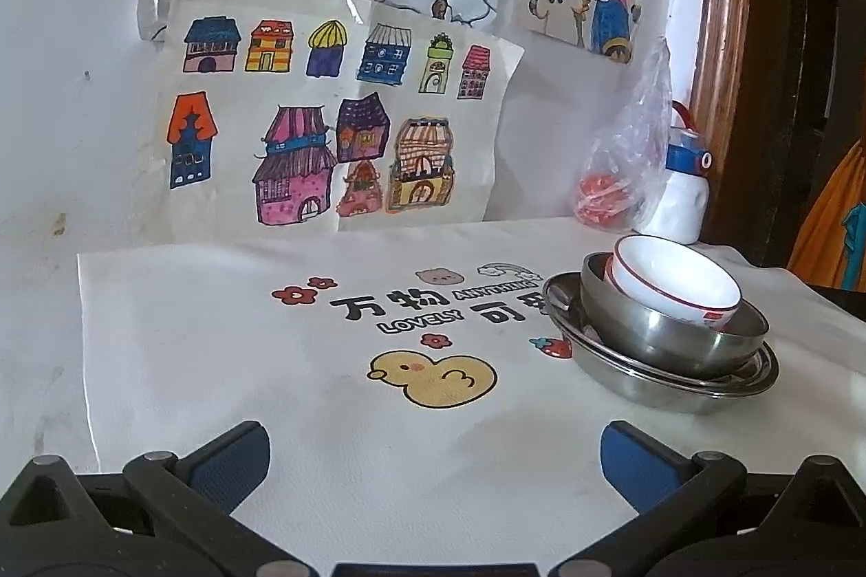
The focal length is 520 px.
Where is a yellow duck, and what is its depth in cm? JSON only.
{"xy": [436, 379], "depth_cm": 28.6}
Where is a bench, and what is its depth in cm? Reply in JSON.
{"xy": [305, 489], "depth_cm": 19.4}
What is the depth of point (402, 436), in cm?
23.6
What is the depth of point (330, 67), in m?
0.43
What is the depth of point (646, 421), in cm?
26.7
